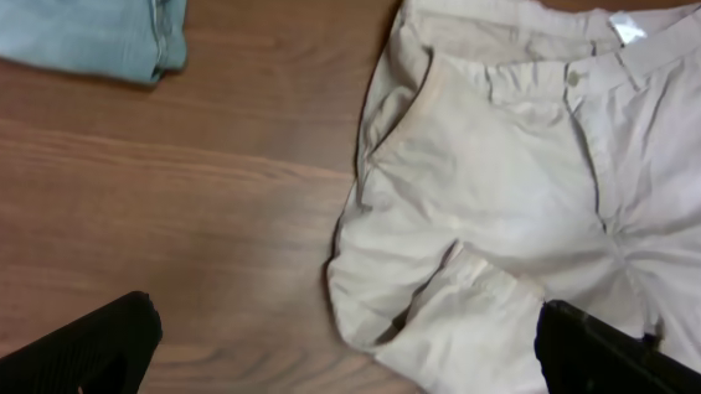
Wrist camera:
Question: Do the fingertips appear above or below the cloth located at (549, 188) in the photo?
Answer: below

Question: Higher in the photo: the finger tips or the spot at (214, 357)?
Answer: the finger tips

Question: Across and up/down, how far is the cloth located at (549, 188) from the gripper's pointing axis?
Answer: 0.186 m right and 0.105 m down

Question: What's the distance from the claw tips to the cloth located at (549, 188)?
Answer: 0.333 m

